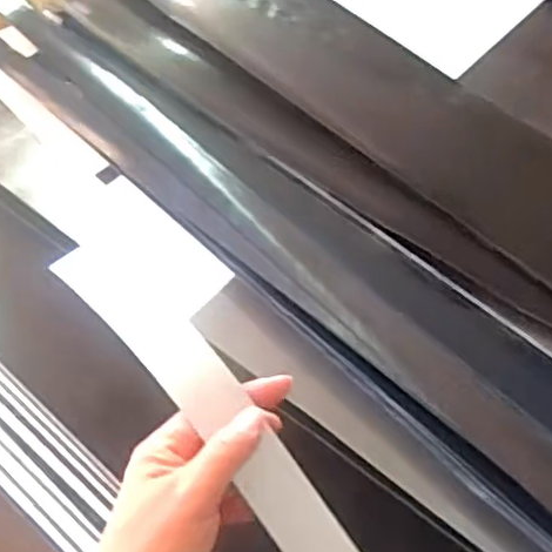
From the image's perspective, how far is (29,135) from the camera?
69.3cm

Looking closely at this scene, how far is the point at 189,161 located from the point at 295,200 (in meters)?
0.100

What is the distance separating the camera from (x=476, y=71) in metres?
0.770

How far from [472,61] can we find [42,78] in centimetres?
43.0

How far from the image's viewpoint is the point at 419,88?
75.6 cm

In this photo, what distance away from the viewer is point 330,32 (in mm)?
799

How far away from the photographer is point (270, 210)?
648mm

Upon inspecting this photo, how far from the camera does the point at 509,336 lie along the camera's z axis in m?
0.605

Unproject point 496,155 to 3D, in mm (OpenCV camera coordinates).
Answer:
(209, -115, 720)

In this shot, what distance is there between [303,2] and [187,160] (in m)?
0.279

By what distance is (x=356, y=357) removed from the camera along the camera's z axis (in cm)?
59.3

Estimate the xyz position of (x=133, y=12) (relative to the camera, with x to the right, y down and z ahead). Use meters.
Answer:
(-0.149, -0.276, 0.785)

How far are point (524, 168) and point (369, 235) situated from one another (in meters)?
0.190

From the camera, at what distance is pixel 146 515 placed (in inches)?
14.13

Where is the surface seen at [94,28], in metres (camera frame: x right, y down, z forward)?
(-0.183, -0.250, 0.760)

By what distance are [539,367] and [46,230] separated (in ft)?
1.335

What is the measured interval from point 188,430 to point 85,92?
0.422 m

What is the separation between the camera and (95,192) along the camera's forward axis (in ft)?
2.172
